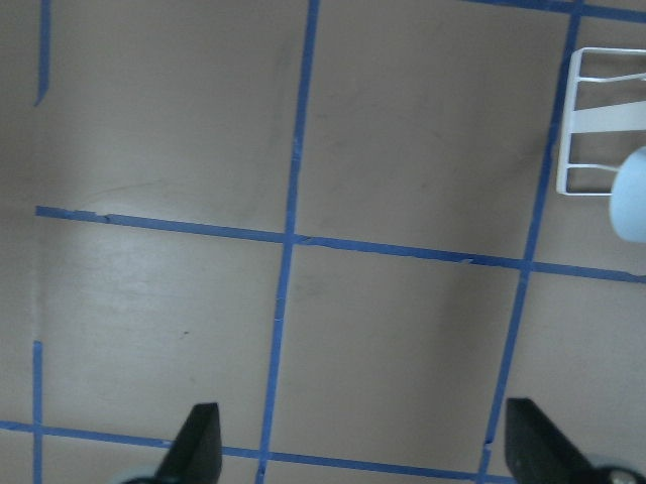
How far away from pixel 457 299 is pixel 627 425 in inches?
9.34

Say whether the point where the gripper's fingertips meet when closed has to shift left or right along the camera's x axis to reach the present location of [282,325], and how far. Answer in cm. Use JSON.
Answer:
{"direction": "left", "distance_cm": 5.9}

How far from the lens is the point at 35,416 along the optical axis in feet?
1.65

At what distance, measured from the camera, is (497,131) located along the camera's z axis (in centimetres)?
44.5

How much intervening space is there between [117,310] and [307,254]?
204mm

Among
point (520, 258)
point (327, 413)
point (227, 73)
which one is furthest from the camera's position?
point (327, 413)

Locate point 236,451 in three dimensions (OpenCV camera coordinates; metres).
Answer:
(-0.100, 0.232, 0.508)

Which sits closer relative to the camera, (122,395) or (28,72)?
(28,72)

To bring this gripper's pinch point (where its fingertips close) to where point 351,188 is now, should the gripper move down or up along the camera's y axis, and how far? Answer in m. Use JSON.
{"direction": "up", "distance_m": 0.110}

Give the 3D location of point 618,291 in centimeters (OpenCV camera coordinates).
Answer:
(29.5, 5.4, 47.3)

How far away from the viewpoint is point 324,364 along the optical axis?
0.49m

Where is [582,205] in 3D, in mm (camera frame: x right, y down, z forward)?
(250, -33, 458)

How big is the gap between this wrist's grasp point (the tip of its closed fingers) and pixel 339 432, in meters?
0.37

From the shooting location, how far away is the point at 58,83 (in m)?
0.44

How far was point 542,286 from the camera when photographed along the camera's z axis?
1.551 feet

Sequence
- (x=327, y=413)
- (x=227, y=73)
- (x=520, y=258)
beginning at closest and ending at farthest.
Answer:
1. (x=227, y=73)
2. (x=520, y=258)
3. (x=327, y=413)

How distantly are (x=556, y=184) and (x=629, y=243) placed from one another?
0.10 m

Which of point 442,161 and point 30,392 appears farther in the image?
point 30,392

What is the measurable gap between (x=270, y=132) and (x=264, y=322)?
0.19 m

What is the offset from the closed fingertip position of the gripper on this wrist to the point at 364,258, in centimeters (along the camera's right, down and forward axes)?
(2.6, -4.0, 30.9)

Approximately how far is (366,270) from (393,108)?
6.31 inches

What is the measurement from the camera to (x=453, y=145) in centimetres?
44.8

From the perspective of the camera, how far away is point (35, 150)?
451 mm

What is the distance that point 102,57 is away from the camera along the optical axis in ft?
1.43

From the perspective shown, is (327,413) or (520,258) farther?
(327,413)

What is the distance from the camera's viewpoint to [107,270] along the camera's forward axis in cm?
47.2

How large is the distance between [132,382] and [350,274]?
0.849 feet
